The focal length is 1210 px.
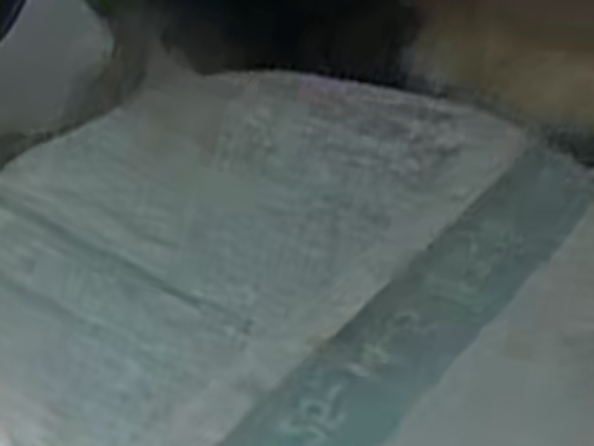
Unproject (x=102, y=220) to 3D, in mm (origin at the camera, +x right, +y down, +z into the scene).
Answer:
(-183, -2, 1147)

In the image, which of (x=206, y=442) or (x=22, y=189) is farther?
(x=22, y=189)

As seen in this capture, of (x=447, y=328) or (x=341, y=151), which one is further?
(x=341, y=151)

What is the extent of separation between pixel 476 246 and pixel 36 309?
40.7 centimetres

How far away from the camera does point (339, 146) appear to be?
128.5cm

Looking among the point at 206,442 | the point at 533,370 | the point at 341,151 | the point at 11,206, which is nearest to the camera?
the point at 206,442

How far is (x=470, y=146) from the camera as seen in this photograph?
1.29m

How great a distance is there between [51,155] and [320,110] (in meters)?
0.29

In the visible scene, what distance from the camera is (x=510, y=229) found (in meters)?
1.17

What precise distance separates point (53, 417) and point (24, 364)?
0.06 m

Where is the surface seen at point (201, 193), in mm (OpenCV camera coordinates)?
(-94, -29, 1207)

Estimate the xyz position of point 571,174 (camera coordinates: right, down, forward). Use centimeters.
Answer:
(29.4, -5.2, 129.4)

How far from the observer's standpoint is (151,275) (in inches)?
42.87

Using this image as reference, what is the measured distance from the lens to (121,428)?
93.4cm

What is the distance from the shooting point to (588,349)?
105.8cm

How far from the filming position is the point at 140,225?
114.2 cm

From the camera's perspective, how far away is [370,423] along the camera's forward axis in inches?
37.59

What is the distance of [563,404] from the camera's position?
3.322ft

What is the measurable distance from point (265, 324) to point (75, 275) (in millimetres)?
176

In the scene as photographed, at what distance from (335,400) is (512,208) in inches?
13.59

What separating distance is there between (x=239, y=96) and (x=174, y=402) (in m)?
0.43

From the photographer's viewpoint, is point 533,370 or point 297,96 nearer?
point 533,370

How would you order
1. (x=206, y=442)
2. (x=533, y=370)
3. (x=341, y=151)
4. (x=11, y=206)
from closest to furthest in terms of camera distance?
(x=206, y=442) → (x=533, y=370) → (x=11, y=206) → (x=341, y=151)
